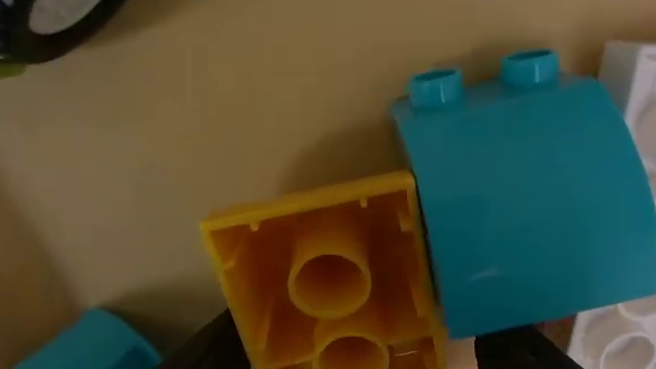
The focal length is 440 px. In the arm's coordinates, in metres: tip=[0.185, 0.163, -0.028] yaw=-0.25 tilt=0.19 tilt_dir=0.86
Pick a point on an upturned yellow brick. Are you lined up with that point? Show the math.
Upturned yellow brick: pixel (329, 283)
Spot straight below the gripper: (365, 327)
Gap right in the image ≈ -0.007 m
Gap up in the image ≈ 0.021 m
Image right, in the arm's axes = (cos(yaw), sin(yaw)) = (cos(-0.25), sin(-0.25)) = (0.969, -0.247)
Image up, in the arm's axes = (-sin(yaw), cos(yaw)) = (0.247, 0.969)
Move = gap right × image right + gap up × image up = -0.007 × (0.969, -0.247) + 0.021 × (0.247, 0.969) = (-0.002, 0.022) m
New position = tip + move = (0.185, 0.163) + (-0.002, 0.022) = (0.183, 0.185) m
Length of the move = √((-0.002)² + 0.022²) = 0.022 m
Lined up (within 0.02 m)? 0.022 ≥ 0.02, so no
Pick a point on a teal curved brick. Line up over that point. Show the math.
Teal curved brick: pixel (534, 197)
Spot straight below the gripper: (365, 327)
Gap right in the image ≈ 0.022 m
Gap up in the image ≈ 0.038 m
Image right, in the arm's axes = (cos(yaw), sin(yaw)) = (cos(-0.25), sin(-0.25)) = (0.969, -0.247)
Image up, in the arm's axes = (-sin(yaw), cos(yaw)) = (0.247, 0.969)
Move = gap right × image right + gap up × image up = 0.022 × (0.969, -0.247) + 0.038 × (0.247, 0.969) = (0.031, 0.031) m
New position = tip + move = (0.185, 0.163) + (0.031, 0.031) = (0.216, 0.194) m
Length of the move = √(0.031² + 0.031²) = 0.044 m
Lined up before the move (within 0.02 m)? 0.044 ≥ 0.02, so no
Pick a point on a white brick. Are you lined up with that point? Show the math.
White brick: pixel (650, 346)
Spot straight below the gripper: (365, 327)
Gap right in the image ≈ 0.058 m
Gap up in the image ≈ -0.002 m
Image right, in the arm's axes = (cos(yaw), sin(yaw)) = (cos(-0.25), sin(-0.25)) = (0.969, -0.247)
Image up, in the arm's axes = (-sin(yaw), cos(yaw)) = (0.247, 0.969)
Move = gap right × image right + gap up × image up = 0.058 × (0.969, -0.247) + (-0.002) × (0.247, 0.969) = (0.056, -0.016) m
New position = tip + move = (0.185, 0.163) + (0.056, -0.016) = (0.241, 0.147) m
Length of the move = √(0.056² + (-0.016)²) = 0.058 m
Lined up (within 0.02 m)? 0.058 ≥ 0.02, so no
